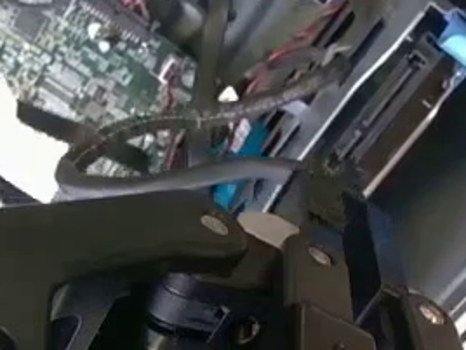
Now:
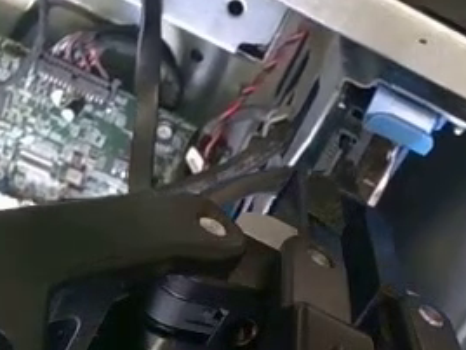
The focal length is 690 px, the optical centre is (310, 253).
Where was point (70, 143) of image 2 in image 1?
[96, 77]
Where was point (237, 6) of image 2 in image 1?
out of view
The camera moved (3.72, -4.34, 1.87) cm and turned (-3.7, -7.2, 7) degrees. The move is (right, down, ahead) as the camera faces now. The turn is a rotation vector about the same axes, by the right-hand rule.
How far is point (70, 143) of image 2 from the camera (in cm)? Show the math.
In image 1: (96, 77)
Lens distortion: small
With the camera's turn undone = (96, 77) rotated by (3.7, 7.2, -7) degrees = (163, 57)
Shift in x = 163 − 70 = 93 px
Pixels from centre = 163 − 310 = -147 px
Depth = (focal length × move right − pixels from centre × move ahead) ÷ shift = (690 × 3.72 − (-147) × 1.87) ÷ 93 = (2566.8 − (-274.89)) ÷ 93 = 2841.69 ÷ 93 = 30.6 cm
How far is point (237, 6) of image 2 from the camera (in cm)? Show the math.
In image 1: out of view, so can't triangulate
Estimated depth ≈ 20.0 cm
